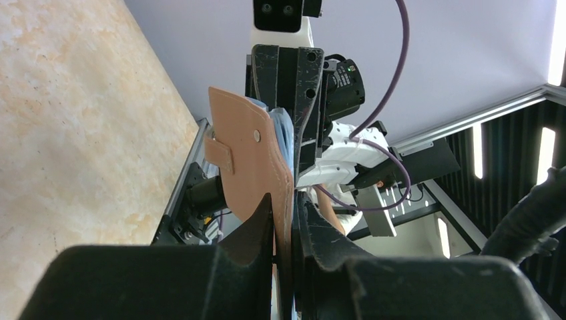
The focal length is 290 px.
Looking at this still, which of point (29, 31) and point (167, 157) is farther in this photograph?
point (167, 157)

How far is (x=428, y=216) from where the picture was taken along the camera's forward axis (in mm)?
4745

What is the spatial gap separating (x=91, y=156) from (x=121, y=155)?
0.055 meters

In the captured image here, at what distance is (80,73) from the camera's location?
14.70 inches

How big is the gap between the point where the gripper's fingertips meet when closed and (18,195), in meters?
0.251

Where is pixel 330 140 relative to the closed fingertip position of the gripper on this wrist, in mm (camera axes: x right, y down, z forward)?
(63, -48, 279)

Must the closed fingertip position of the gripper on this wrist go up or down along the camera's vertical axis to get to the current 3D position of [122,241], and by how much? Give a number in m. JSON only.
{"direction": "down", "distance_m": 0.077}

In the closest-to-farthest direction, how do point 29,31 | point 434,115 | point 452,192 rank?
point 29,31
point 434,115
point 452,192

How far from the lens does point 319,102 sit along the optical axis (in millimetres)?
247

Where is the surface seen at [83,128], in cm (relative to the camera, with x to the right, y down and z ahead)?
(-24.6, -3.8, 34.4)

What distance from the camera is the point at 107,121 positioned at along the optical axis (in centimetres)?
39.3

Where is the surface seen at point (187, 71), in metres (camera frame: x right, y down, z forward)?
(-0.244, -0.215, 0.698)

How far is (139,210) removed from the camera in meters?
0.390

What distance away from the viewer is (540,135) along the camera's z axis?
99.55 inches

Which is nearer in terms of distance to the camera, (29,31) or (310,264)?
(310,264)

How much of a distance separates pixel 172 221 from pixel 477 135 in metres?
3.898

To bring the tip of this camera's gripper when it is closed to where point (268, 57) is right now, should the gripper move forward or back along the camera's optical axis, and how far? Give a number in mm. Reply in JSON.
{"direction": "forward", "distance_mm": 84}

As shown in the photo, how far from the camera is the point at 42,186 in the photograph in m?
0.269

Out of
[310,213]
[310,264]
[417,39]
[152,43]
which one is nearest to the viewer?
[310,264]

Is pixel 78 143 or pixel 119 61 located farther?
pixel 119 61

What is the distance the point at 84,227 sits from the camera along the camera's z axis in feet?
0.971

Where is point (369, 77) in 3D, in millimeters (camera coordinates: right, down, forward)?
(213, -215, 751)

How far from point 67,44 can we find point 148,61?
0.214 m

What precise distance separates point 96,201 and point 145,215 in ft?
0.267

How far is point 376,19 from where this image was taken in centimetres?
67.5

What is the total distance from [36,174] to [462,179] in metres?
4.699

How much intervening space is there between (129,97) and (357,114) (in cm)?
56.4
